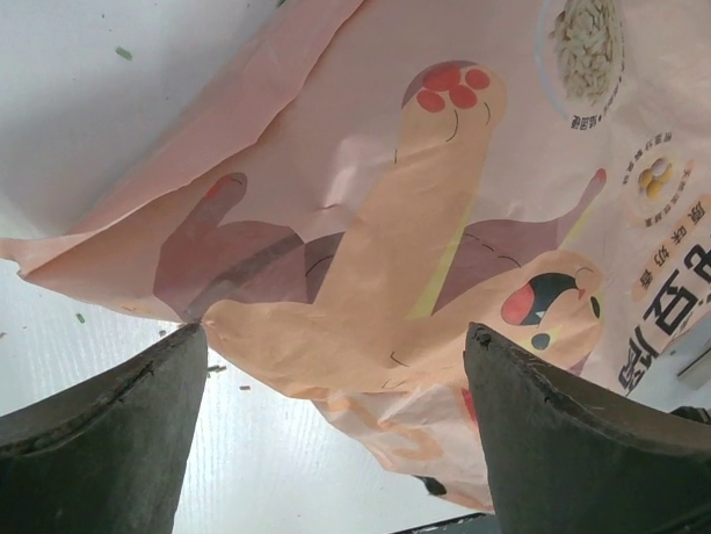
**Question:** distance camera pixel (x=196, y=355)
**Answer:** Approx. 13.6 cm.

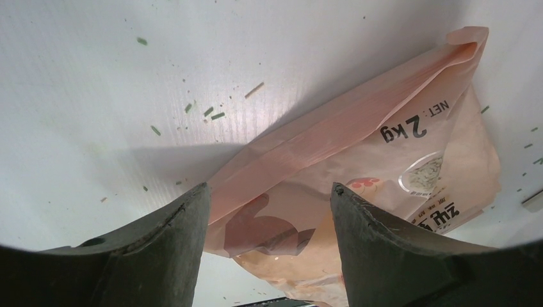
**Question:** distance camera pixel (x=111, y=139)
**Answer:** Approx. 18.6 cm.

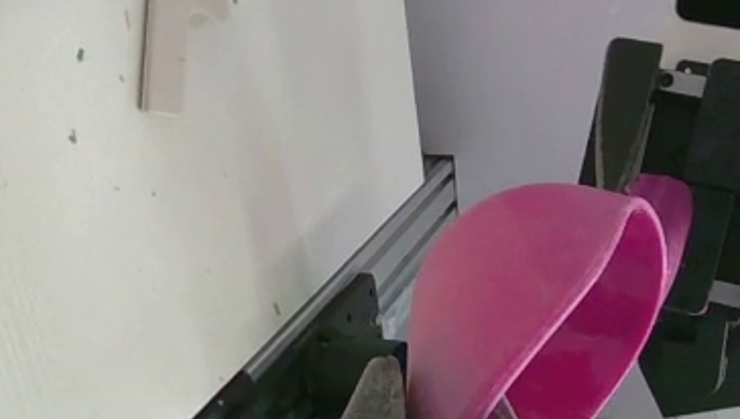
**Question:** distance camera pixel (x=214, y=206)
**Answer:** Approx. 50.0 cm.

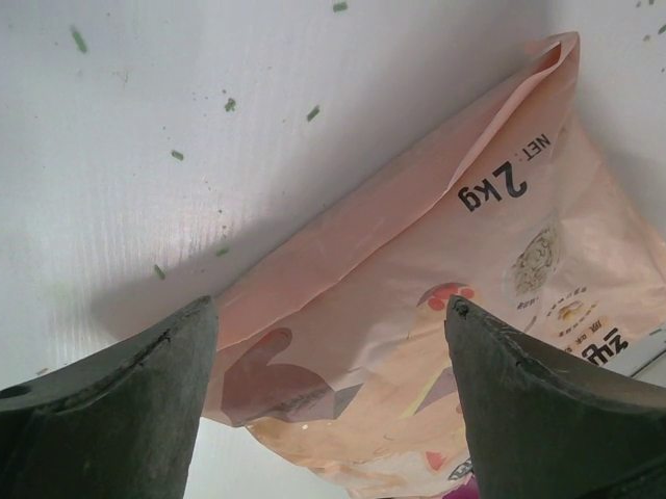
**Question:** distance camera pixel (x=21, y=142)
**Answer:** Approx. 16.2 cm.

